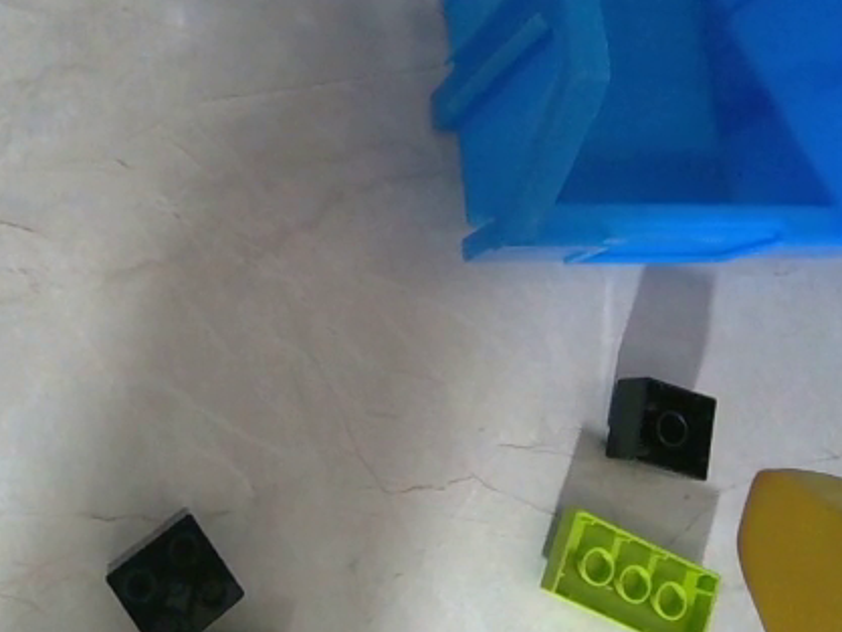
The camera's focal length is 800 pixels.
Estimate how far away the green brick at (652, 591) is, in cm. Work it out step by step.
True size ≈ 6.6 cm
Endpoints: (553, 544), (710, 619)
Size in the image = sqrt((710 - 553)^2 + (619 - 544)^2) = 174 px
Depth = focal length * true size / size in the image = 800 * 6.6 / 174 = 30.3 cm
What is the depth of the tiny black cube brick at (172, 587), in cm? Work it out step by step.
True size ≈ 3.1 cm
Endpoints: (131, 618), (217, 555)
Size in the image = sqrt((217 - 131)^2 + (618 - 555)^2) = 107 px
Depth = focal length * true size / size in the image = 800 * 3.1 / 107 = 23.2 cm
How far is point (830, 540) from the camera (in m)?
0.078
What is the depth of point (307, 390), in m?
0.289
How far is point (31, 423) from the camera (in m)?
0.265
